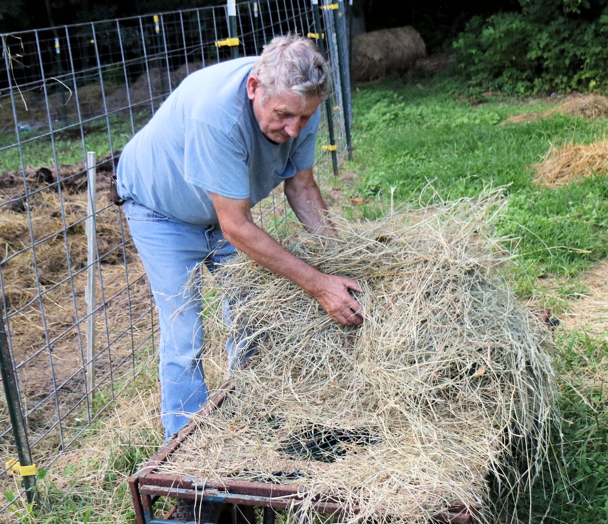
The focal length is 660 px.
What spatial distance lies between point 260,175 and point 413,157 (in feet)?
14.3

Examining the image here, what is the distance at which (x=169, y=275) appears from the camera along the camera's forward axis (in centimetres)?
261

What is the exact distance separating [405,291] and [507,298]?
35 cm

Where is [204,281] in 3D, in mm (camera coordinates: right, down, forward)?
(-402, 79, 2662)

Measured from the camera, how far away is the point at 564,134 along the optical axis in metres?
6.80

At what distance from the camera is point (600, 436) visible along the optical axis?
105 inches

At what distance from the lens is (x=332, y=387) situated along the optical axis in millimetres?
2277

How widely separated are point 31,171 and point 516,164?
465 centimetres

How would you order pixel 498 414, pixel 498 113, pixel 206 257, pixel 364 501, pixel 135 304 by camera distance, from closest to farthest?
pixel 364 501, pixel 498 414, pixel 206 257, pixel 135 304, pixel 498 113

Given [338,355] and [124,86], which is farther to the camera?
[124,86]

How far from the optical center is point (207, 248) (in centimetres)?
271

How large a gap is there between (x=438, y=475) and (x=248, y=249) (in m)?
0.97

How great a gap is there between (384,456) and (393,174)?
14.8ft

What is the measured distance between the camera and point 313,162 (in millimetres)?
2711

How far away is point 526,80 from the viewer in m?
10.4

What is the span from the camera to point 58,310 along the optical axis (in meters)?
4.40

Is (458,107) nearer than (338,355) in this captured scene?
No

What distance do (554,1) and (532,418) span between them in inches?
355

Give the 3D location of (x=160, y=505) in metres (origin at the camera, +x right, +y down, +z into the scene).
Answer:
(-0.57, 0.97, 2.62)

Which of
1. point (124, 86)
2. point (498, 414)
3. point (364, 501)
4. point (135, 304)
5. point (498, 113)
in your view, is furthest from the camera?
point (124, 86)

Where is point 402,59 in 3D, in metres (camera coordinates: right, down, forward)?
(1.92, -3.94, 12.83)

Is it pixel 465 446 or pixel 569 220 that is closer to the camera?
pixel 465 446

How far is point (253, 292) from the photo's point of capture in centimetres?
248
